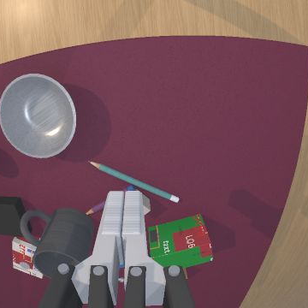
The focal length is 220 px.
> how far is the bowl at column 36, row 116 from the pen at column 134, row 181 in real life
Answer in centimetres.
approximately 14.5cm
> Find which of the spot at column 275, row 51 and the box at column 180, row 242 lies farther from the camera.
the box at column 180, row 242
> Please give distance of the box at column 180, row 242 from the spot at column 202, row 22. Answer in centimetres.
approximately 81.4cm
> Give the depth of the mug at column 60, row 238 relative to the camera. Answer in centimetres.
approximately 24.0cm
